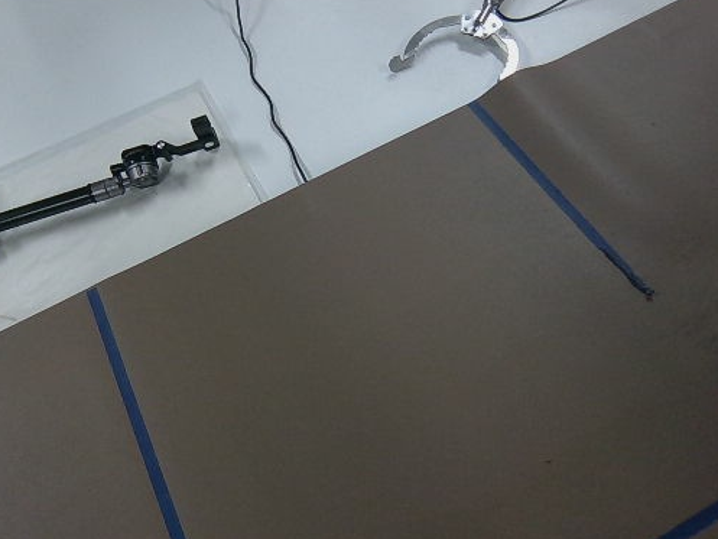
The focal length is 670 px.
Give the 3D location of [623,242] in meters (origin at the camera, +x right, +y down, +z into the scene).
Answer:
(0.220, -0.023, 0.569)

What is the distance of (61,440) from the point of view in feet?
1.738

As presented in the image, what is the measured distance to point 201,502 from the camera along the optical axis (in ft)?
1.621

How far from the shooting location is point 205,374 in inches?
21.50

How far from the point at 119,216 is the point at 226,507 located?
1.336ft

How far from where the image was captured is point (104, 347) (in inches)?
22.40

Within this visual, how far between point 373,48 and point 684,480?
61.7 cm

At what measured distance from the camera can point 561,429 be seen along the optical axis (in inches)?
19.51

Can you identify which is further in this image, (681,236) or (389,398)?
(681,236)

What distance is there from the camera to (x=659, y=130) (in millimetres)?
623

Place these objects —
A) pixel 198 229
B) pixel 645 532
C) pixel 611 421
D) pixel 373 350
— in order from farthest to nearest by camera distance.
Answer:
1. pixel 198 229
2. pixel 373 350
3. pixel 611 421
4. pixel 645 532

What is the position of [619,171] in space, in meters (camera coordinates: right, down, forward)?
(0.230, -0.087, 0.605)

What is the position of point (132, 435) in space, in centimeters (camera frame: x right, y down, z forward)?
(-18.0, 13.2, 52.5)

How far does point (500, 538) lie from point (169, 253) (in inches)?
14.43

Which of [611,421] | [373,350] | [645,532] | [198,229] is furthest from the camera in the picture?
[198,229]

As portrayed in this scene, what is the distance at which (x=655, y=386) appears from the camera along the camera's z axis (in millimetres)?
505

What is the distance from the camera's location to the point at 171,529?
19.15 inches

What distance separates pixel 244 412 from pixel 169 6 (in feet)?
2.196

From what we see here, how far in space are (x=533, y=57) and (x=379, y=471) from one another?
56.7 cm

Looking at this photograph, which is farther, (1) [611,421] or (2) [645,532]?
(1) [611,421]

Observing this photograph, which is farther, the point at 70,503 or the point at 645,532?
the point at 70,503

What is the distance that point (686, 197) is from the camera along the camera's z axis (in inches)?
23.01

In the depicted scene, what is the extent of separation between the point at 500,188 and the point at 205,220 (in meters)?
0.332
